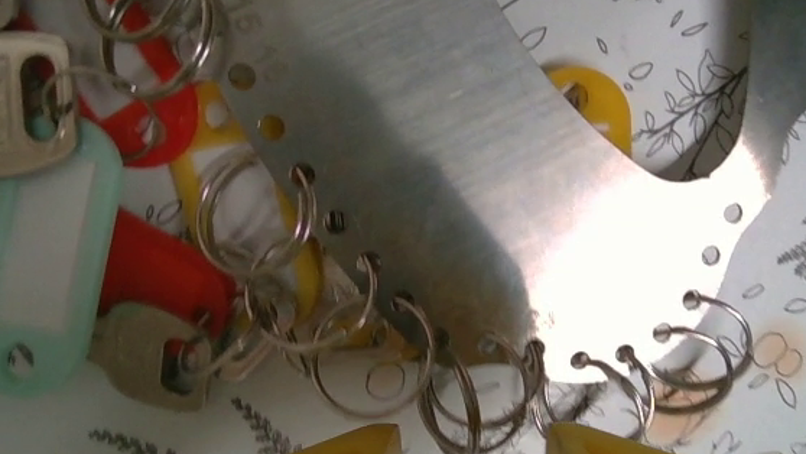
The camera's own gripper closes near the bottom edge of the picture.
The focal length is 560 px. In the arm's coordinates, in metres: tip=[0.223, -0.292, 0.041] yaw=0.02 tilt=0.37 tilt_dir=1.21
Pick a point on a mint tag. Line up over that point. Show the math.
Mint tag: pixel (55, 256)
Spot straight below the gripper: (458, 397)
Error right in the picture ≈ -0.073 m
Error up in the picture ≈ 0.032 m
Picture right, in the arm's axes = (cos(yaw), sin(yaw)) = (cos(0.02), sin(0.02)) = (1.000, 0.020)
Picture up, in the arm's axes = (-sin(yaw), cos(yaw)) = (-0.020, 1.000)
Move = error right × picture right + error up × picture up = -0.073 × (1.000, 0.020) + 0.032 × (-0.020, 1.000) = (-0.074, 0.031) m
Target = tip + move = (0.223, -0.292) + (-0.074, 0.031) = (0.149, -0.261) m
Distance to move = √((-0.074)² + 0.031²) = 0.080 m
Lined up before the move (within 0.02 m)? 0.080 ≥ 0.02, so no
